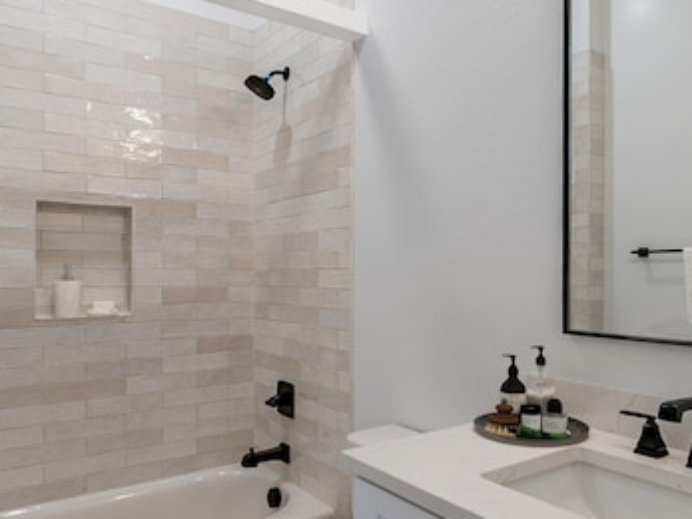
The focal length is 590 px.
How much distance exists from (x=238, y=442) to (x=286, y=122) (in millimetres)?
1450

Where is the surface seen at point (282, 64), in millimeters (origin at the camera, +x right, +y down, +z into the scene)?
(-262, -831, 2606)

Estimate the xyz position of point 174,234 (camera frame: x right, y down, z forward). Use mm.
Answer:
(-732, -102, 2623)

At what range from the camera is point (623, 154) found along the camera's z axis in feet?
4.08

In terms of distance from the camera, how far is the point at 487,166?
1.55m

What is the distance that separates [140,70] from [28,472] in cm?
165

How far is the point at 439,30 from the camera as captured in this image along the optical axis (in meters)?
1.72

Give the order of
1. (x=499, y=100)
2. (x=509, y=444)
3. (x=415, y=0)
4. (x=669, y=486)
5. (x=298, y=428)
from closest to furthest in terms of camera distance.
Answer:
(x=669, y=486) → (x=509, y=444) → (x=499, y=100) → (x=415, y=0) → (x=298, y=428)

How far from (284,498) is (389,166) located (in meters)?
1.39

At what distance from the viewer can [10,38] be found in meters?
2.33

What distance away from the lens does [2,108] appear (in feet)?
7.58

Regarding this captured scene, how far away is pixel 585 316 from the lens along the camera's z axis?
1276 millimetres

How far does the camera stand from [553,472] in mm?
1095

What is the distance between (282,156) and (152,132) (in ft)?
1.81

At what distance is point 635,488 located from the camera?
1030 mm

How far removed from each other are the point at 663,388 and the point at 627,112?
23.1 inches

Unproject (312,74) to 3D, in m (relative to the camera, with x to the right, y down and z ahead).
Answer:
(-0.12, -0.73, 2.39)

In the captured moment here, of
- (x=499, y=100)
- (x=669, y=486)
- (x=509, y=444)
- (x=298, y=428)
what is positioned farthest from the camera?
(x=298, y=428)

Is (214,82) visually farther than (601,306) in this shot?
Yes

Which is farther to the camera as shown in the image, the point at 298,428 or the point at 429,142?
the point at 298,428

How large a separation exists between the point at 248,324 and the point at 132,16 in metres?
1.38

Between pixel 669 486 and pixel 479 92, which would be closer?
pixel 669 486

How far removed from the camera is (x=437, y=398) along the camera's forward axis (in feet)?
5.54
